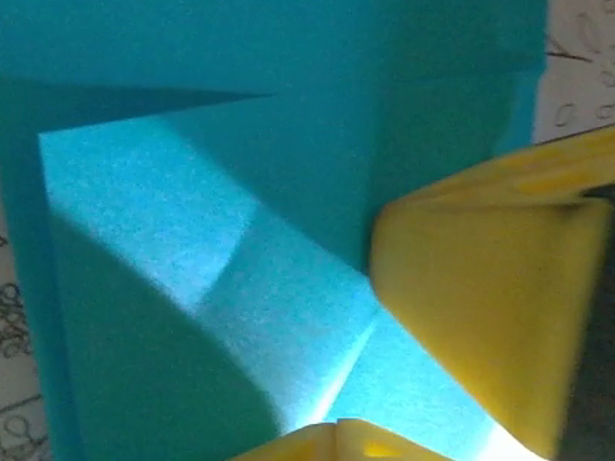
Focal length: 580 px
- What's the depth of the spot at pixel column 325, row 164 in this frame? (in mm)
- around 89 mm
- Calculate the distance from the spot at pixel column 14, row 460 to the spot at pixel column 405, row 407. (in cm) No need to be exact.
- around 7 cm
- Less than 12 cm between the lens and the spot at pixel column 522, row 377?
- yes
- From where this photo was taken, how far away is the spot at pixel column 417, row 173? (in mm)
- around 100 mm
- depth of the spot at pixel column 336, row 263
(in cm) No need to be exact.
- around 9 cm
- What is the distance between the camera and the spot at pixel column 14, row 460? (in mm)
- around 73 mm
